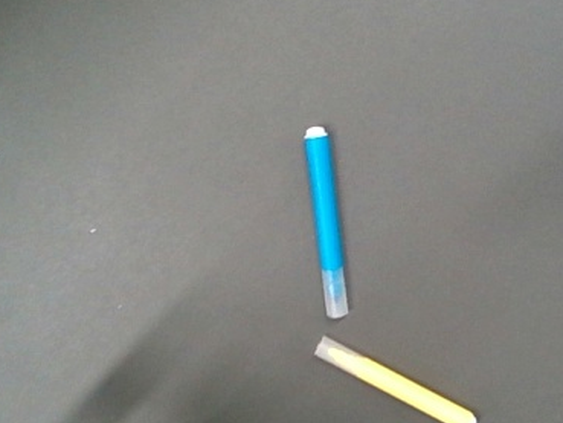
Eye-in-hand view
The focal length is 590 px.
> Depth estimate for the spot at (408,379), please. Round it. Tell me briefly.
I'd estimate 42 centimeters.
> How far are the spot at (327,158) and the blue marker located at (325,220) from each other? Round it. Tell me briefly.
Around 4 centimeters.
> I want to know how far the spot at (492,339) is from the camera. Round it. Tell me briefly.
The camera is 41 centimeters from the spot at (492,339).
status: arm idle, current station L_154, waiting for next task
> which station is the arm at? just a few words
station L_154
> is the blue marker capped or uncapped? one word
capped
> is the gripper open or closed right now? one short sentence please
can't tell, the gripper isn't visible in this photo.
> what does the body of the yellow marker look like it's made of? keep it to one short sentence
it looks like it's made of plastic.
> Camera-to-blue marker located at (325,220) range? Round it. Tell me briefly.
41 centimeters or so.
